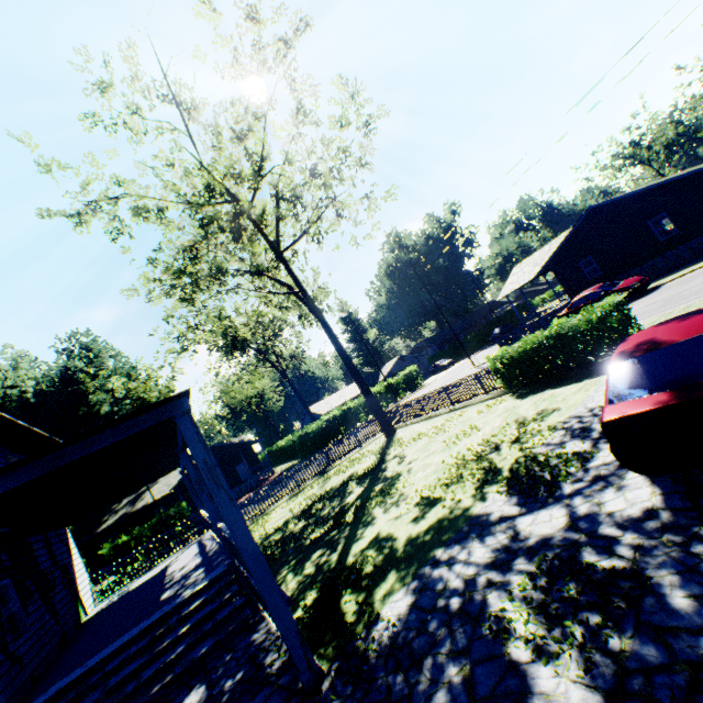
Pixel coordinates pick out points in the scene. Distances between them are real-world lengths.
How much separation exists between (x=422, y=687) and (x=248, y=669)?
3.77 metres

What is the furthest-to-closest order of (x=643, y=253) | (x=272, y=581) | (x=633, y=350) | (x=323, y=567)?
(x=643, y=253)
(x=323, y=567)
(x=633, y=350)
(x=272, y=581)

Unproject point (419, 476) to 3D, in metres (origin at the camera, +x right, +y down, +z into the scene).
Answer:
(2.13, 3.92, 11.06)

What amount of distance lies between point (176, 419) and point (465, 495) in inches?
244

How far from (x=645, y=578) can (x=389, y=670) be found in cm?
310

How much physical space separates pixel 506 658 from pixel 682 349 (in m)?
4.43

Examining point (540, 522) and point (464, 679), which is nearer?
point (464, 679)

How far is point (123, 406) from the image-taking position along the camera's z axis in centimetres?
5050

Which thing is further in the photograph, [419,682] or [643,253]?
[643,253]

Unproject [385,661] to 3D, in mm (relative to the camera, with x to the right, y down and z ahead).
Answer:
(429, 3976, 4504)

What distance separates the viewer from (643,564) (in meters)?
3.81

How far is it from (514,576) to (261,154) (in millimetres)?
20492

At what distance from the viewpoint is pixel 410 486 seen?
34.8 ft

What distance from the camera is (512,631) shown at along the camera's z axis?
3.91 m

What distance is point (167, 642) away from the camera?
7234 mm

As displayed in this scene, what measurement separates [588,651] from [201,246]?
24.2 m

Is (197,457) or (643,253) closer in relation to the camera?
(197,457)

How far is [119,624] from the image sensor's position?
948cm

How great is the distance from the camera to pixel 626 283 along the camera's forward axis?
67.7 feet

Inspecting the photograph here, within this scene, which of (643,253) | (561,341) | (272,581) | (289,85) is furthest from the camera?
(643,253)

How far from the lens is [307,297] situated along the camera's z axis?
22.1 meters

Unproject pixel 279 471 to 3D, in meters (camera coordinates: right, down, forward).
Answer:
(-8.69, 14.52, 42.44)

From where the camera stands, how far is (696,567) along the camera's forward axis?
11.3ft
